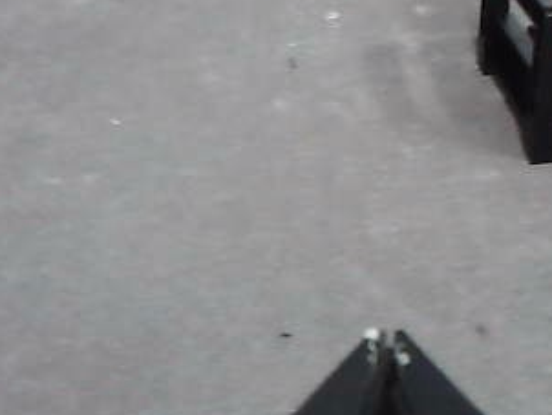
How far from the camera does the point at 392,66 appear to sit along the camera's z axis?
0.508 metres

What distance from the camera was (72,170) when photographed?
16.77 inches

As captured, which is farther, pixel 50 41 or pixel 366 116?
pixel 50 41

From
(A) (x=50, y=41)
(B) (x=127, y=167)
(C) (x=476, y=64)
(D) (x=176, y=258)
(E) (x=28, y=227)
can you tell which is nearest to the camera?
(D) (x=176, y=258)

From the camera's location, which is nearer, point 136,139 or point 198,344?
point 198,344

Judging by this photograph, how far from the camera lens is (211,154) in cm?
43.1

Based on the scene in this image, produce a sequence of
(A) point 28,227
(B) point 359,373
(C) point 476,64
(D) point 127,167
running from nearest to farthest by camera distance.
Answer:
(B) point 359,373, (A) point 28,227, (D) point 127,167, (C) point 476,64

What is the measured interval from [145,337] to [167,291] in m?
0.026

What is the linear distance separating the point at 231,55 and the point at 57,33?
12.7 cm

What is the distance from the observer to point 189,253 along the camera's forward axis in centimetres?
36.0

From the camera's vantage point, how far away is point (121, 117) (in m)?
0.472

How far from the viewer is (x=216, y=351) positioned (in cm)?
30.9

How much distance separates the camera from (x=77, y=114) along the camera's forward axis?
18.87 inches

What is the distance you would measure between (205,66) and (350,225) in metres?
0.197

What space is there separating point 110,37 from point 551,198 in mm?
328

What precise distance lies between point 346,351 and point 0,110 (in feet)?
0.910

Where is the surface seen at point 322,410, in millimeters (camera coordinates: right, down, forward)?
(6, 25, 102)

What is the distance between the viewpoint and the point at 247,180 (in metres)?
0.408

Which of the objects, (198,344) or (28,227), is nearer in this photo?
(198,344)

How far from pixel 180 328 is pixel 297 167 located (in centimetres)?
12.3

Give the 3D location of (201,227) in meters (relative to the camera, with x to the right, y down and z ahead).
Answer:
(-0.032, 0.009, 0.376)

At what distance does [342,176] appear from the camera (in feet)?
1.324

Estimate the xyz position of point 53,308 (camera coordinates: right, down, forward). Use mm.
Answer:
(-85, 39, 338)
